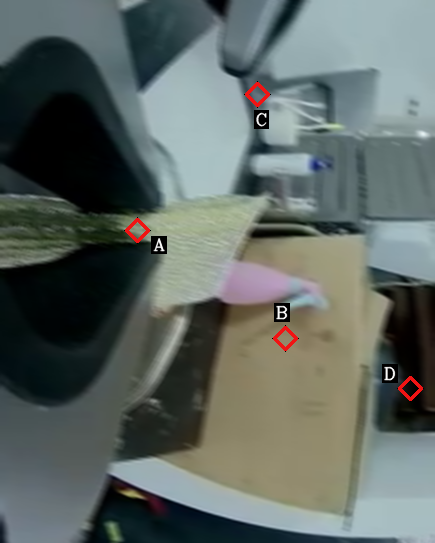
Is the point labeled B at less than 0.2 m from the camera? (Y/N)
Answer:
N
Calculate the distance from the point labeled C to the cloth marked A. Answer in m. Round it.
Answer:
around 0.70 m
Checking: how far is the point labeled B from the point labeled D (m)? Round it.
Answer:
around 2.14 m
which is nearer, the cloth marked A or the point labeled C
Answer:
the cloth marked A
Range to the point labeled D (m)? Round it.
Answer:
around 1.82 m
